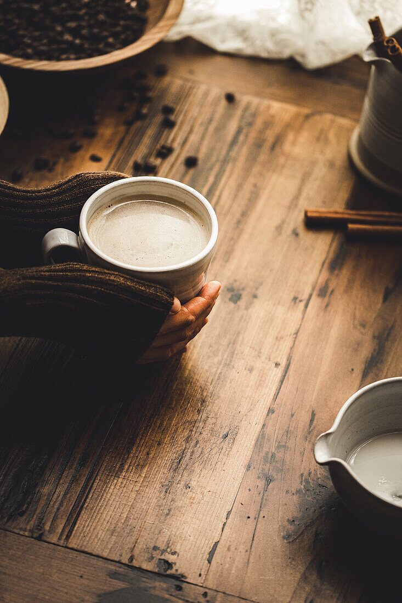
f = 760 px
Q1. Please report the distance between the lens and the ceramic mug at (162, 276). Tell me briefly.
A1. It's roughly 50.5 centimeters from the lens.

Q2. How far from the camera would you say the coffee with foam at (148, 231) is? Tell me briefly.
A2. Looks like 53.4 centimeters.

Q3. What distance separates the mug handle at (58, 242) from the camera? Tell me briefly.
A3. Around 51.7 centimeters.

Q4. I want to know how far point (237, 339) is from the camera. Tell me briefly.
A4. Depth: 63.6 centimeters.

